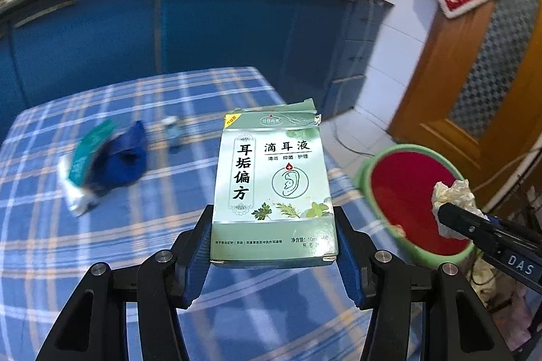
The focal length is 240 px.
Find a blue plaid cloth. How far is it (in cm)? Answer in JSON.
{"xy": [293, 326], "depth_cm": 15.4}
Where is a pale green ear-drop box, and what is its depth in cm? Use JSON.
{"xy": [274, 216], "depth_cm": 10.3}
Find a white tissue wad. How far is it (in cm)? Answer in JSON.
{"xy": [458, 194], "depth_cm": 15.6}
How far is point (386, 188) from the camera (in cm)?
47.5
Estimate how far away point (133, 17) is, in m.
0.408
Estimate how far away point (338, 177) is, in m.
0.288
